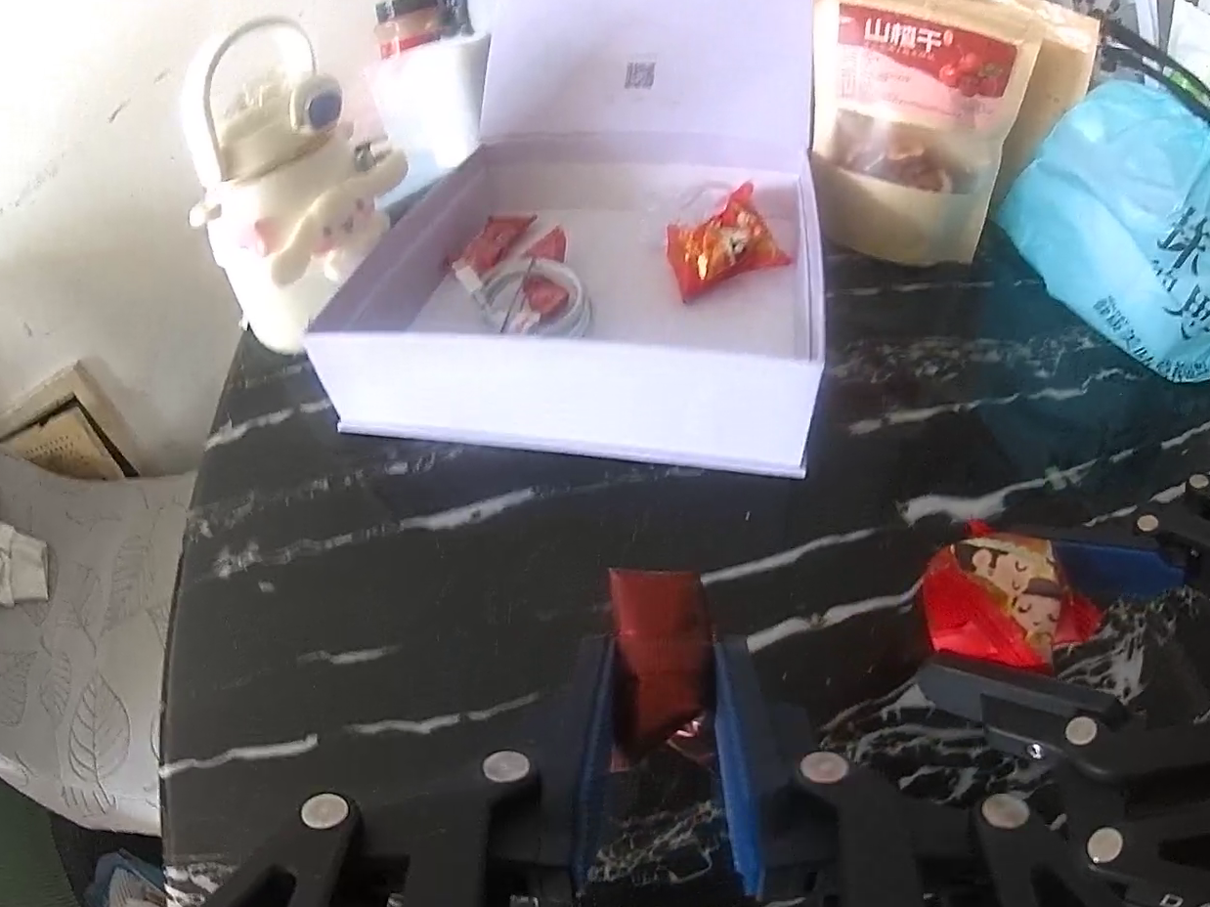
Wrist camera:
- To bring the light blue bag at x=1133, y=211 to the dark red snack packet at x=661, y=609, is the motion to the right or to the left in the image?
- left
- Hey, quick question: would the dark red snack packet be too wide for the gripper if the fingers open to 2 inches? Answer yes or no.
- no
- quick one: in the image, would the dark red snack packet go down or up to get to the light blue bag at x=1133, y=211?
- up
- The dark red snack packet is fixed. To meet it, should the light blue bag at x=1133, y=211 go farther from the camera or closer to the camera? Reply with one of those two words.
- closer
